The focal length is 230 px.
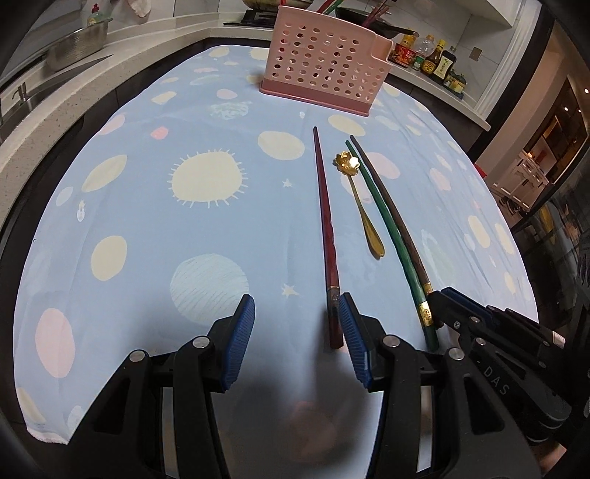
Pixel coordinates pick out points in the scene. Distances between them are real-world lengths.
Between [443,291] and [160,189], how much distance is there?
0.24m

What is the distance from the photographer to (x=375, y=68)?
25.3 cm

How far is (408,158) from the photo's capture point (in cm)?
28.0

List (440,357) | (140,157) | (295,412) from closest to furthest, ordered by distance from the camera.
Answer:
(440,357), (295,412), (140,157)

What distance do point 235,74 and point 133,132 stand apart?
23.2 centimetres

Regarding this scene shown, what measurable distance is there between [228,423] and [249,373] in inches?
1.34

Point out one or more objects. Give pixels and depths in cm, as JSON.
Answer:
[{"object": "red chopstick", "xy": [326, 228], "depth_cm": 17.3}, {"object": "pink perforated holder", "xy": [325, 66], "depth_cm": 25.4}]

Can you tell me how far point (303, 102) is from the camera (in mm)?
294

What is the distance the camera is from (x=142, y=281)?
118mm

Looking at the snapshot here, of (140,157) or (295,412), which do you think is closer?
(295,412)

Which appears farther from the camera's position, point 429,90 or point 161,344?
point 429,90

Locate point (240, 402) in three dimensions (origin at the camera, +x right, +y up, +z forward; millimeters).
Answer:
(-29, -88, 97)

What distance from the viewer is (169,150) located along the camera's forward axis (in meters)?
0.18

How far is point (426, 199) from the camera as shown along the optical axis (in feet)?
0.78

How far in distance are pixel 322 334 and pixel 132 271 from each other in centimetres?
12.8

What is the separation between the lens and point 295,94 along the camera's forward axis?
0.29m

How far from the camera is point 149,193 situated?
152 millimetres

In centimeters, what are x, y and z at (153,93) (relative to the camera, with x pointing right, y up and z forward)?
(-20.6, 21.1, 22.9)
